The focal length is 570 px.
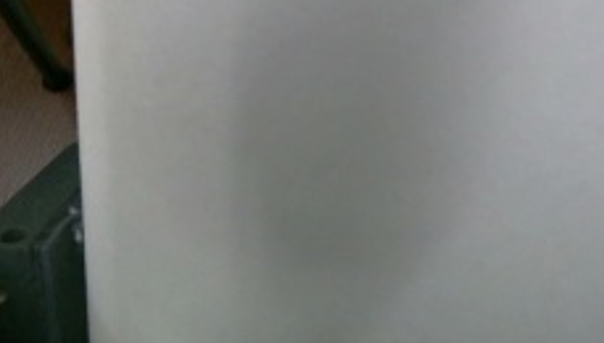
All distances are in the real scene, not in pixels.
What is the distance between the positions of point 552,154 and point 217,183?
0.100 ft

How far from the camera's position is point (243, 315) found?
2.28 inches

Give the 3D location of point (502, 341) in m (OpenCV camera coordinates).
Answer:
(0.020, 0.017, 0.058)

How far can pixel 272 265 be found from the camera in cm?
5.6

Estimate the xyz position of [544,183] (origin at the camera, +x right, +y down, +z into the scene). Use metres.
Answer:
(0.022, 0.001, 0.052)

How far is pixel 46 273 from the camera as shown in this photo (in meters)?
0.07

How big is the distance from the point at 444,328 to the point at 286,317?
0.051 feet

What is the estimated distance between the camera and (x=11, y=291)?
0.217 ft

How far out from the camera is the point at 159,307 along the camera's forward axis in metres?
0.06

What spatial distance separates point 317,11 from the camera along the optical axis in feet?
0.15

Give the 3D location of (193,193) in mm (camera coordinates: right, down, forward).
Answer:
(-10, 2, 55)

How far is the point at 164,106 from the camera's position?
53mm

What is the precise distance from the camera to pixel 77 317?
0.245ft

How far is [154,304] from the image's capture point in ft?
0.20

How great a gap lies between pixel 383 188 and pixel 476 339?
0.73 inches
